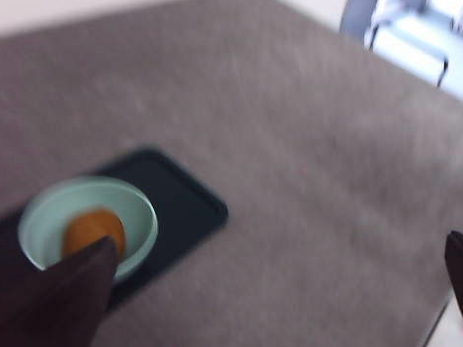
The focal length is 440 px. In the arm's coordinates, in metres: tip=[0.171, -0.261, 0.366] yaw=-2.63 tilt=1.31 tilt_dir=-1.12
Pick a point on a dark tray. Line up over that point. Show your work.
Dark tray: pixel (189, 212)
Going straight down, the gripper lands: below the image
Error right in the image: about -0.054 m
Error up in the image: about 0.309 m
Image right, in the arm's axes = (cos(yaw), sin(yaw)) = (cos(-2.63), sin(-2.63)) = (-0.872, -0.490)
Image up, in the arm's axes = (-sin(yaw), cos(yaw)) = (0.490, -0.872)
Move = error right * image right + error up * image up = -0.054 * (-0.872, -0.490) + 0.309 * (0.490, -0.872) = (0.198, -0.243) m
Goal = tip + move = (0.171, -0.261) + (0.198, -0.243) = (0.369, -0.504) m
Distance to move = sqrt(0.198^2 + (-0.243)^2) = 0.313 m
Already lined up (within 0.02 m)? 0.313 >= 0.02, so no
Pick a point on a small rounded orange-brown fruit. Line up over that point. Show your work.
Small rounded orange-brown fruit: pixel (93, 224)
Going straight down, the gripper lands: below the image
Error right in the image: about -0.139 m
Error up in the image: about 0.230 m
Image right, in the arm's axes = (cos(yaw), sin(yaw)) = (cos(-2.63), sin(-2.63)) = (-0.872, -0.490)
Image up, in the arm's axes = (-sin(yaw), cos(yaw)) = (0.490, -0.872)
Move = error right * image right + error up * image up = -0.139 * (-0.872, -0.490) + 0.230 * (0.490, -0.872) = (0.234, -0.132) m
Goal = tip + move = (0.171, -0.261) + (0.234, -0.132) = (0.405, -0.393) m
Distance to move = sqrt(0.234^2 + (-0.132)^2) = 0.269 m
Already lined up (within 0.02 m)? 0.269 >= 0.02, so no
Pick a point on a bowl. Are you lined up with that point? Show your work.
Bowl: pixel (47, 215)
Going straight down, the gripper lands: below the image
Error right in the image: about -0.190 m
Error up in the image: about 0.244 m
Image right, in the arm's axes = (cos(yaw), sin(yaw)) = (cos(-2.63), sin(-2.63)) = (-0.872, -0.490)
Image up, in the arm's axes = (-sin(yaw), cos(yaw)) = (0.490, -0.872)
Move = error right * image right + error up * image up = -0.190 * (-0.872, -0.490) + 0.244 * (0.490, -0.872) = (0.285, -0.120) m
Goal = tip + move = (0.171, -0.261) + (0.285, -0.120) = (0.456, -0.381) m
Distance to move = sqrt(0.285^2 + (-0.120)^2) = 0.309 m
Lined up (within 0.02 m)? 0.309 >= 0.02, so no
